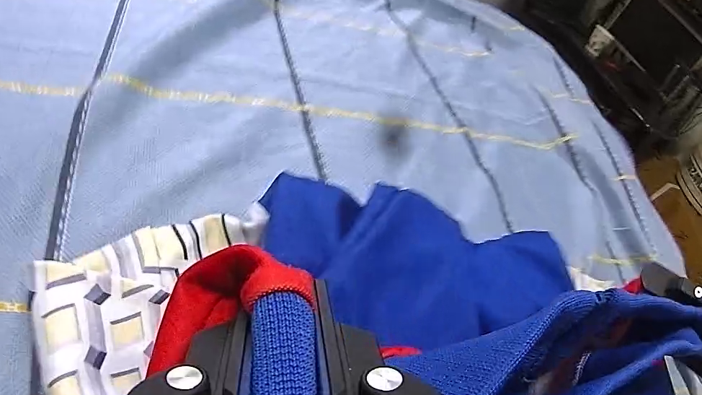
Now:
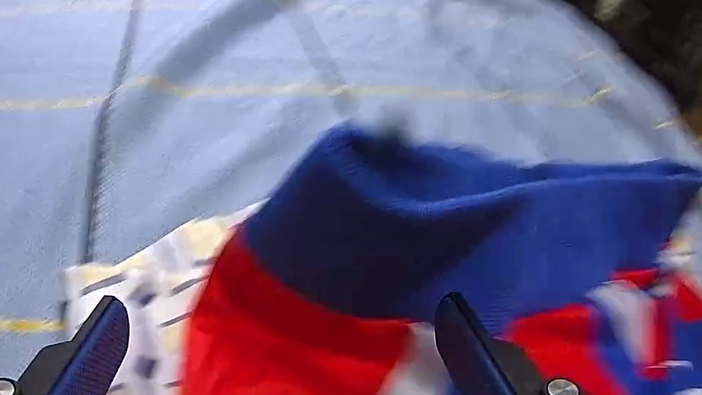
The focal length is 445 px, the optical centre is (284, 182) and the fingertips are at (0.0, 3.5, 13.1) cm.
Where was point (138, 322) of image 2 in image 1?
[92, 318]
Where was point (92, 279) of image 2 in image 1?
[57, 275]
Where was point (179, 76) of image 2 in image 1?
[157, 75]
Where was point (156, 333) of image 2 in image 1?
[106, 330]
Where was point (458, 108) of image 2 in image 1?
[421, 138]
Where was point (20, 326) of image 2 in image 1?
out of view
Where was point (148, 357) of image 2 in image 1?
[99, 349]
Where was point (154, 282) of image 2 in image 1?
[109, 283]
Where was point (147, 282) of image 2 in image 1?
[102, 283]
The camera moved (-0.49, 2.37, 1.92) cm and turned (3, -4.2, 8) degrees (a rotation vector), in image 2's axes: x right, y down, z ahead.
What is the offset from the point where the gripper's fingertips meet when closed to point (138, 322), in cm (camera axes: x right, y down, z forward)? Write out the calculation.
Match in image 1: (92, 318)
Lens distortion: too large to triangulate
Depth by eye ≈ 14.8 cm
Right of the camera ≈ -5.2 cm
Down from the camera ≈ 5.0 cm
From the fingertips = (right, down, depth) − fingertips = (-5.2, 5.0, 14.8) − (0.0, 3.5, 13.1) = (-5.2, 1.5, 1.7) cm
Between the fingers? no
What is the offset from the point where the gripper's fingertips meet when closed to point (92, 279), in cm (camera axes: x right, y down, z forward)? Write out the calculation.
Match in image 1: (57, 275)
Lens distortion: too large to triangulate
Depth by eye ≈ 15.3 cm
Right of the camera ≈ -7.2 cm
Down from the camera ≈ 3.6 cm
From the fingertips = (right, down, depth) − fingertips = (-7.2, 3.6, 15.3) − (0.0, 3.5, 13.1) = (-7.2, 0.1, 2.2) cm
Between the fingers? no
